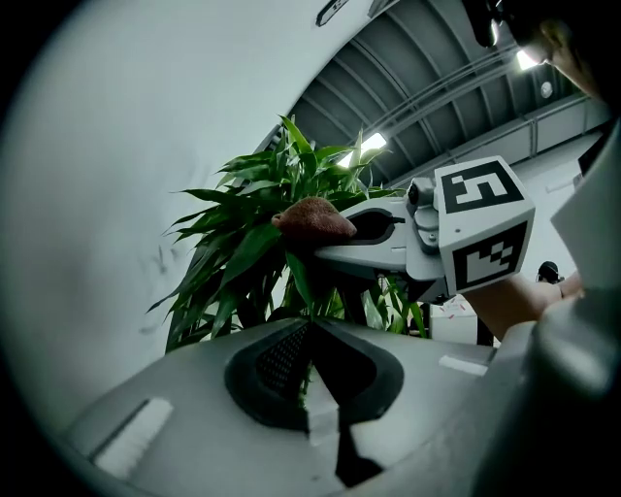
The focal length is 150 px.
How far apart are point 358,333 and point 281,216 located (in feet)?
0.40

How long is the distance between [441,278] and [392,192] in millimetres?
251

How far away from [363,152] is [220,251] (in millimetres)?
489

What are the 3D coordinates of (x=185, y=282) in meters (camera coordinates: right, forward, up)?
(-0.202, 0.194, -0.060)

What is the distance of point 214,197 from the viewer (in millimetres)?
163

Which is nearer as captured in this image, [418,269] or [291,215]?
[418,269]

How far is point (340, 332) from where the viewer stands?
76mm

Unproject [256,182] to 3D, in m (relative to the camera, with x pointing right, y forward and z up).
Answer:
(-0.103, 0.262, 0.123)

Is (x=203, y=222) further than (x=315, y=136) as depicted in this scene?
No

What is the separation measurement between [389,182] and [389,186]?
0.12 meters

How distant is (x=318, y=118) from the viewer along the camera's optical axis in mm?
1519

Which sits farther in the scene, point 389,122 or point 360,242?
point 389,122

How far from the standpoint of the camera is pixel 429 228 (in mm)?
97

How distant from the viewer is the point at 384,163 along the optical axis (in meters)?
1.92

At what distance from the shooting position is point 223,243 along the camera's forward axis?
242 mm

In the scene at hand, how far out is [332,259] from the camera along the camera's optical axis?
145 mm

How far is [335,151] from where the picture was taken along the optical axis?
1.229ft

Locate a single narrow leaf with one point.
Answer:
(297,276)
